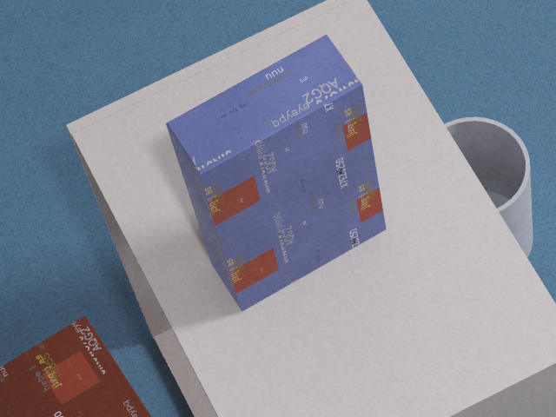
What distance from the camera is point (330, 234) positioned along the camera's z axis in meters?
1.21

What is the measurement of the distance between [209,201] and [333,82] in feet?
0.28

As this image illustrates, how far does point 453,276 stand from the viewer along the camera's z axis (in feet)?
4.02

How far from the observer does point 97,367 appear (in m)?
1.48

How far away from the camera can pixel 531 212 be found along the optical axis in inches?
59.63

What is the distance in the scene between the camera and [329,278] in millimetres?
1235

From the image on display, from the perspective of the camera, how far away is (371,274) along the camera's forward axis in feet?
4.04

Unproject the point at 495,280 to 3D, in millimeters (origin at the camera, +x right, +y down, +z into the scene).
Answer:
(118, 39, 1223)

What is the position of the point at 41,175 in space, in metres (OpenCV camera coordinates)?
(-0.171, -0.024, 1.627)

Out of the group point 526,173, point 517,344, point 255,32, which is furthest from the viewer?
point 255,32

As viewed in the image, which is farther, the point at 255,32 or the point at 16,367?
the point at 255,32

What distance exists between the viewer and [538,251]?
61.09 inches

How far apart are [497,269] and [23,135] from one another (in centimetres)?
52.5

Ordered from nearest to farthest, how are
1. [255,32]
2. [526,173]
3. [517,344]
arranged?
[517,344], [526,173], [255,32]

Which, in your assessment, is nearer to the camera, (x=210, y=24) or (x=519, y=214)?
(x=519, y=214)

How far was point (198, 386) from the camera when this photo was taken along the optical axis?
152.7 centimetres

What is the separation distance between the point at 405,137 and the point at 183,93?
133 mm

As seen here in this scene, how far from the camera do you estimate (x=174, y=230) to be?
126.0 cm

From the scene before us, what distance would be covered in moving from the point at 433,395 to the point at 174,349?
0.38 meters

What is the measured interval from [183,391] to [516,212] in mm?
257

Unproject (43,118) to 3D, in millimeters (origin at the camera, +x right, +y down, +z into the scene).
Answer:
(-172, -66, 1649)

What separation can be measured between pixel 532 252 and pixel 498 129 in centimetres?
10.8

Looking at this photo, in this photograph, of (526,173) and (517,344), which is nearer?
(517,344)
